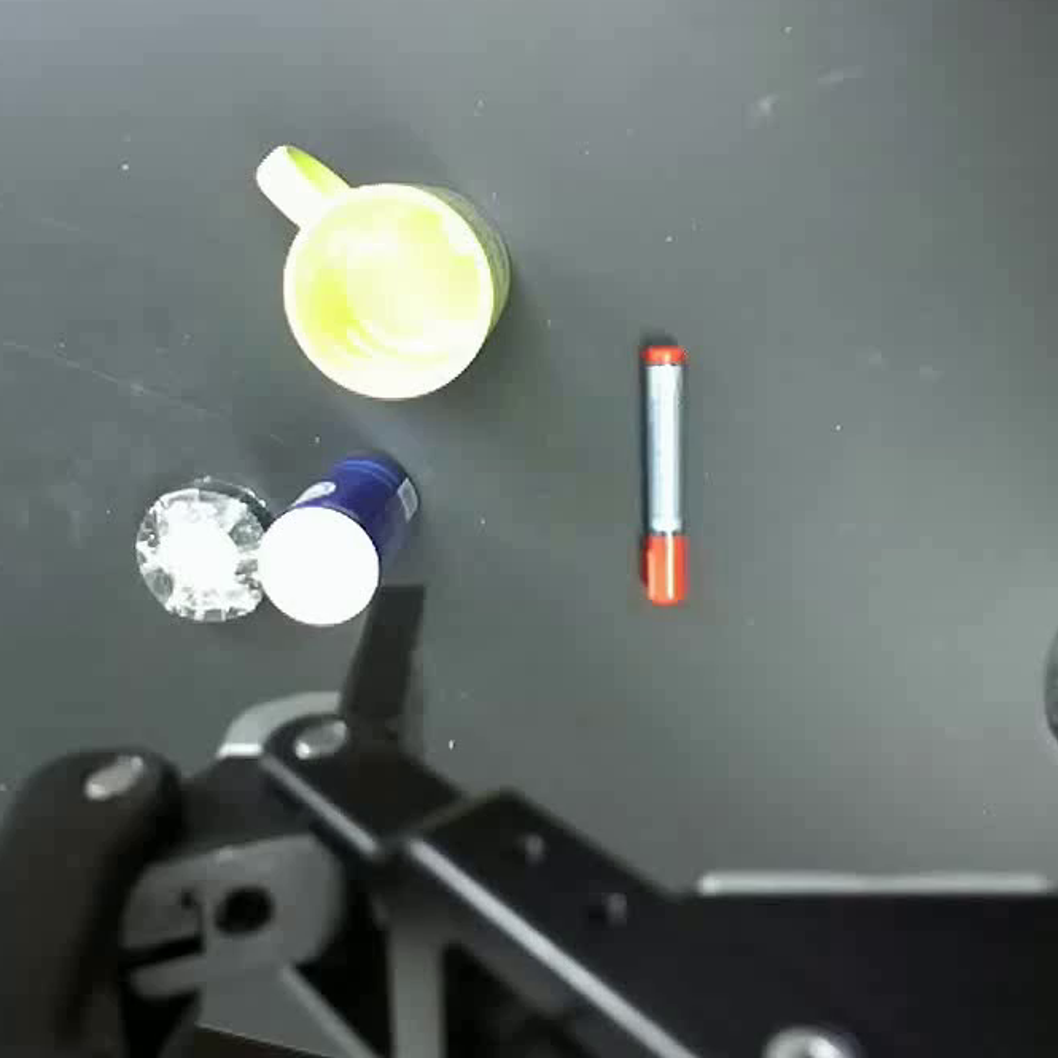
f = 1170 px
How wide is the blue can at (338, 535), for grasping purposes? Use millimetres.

47 mm.

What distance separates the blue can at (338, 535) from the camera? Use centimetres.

49.6 cm.

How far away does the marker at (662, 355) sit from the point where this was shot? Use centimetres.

56.0 cm.

